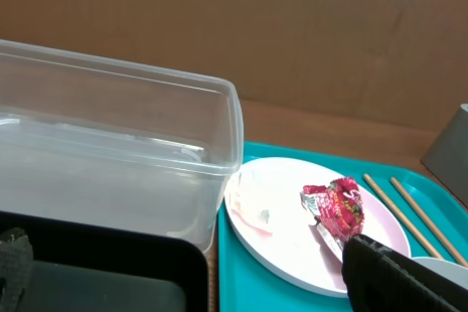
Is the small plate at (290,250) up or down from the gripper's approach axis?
Down.
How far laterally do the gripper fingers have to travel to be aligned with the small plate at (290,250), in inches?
3.8 inches to the right.
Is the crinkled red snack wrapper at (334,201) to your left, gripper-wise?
No.
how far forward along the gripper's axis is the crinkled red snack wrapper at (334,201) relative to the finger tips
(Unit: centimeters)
20.4 centimeters.
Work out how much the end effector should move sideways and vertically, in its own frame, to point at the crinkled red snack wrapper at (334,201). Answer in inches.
6.0 inches to the right; 5.7 inches down.
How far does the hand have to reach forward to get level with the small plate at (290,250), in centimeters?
15.8 centimeters.
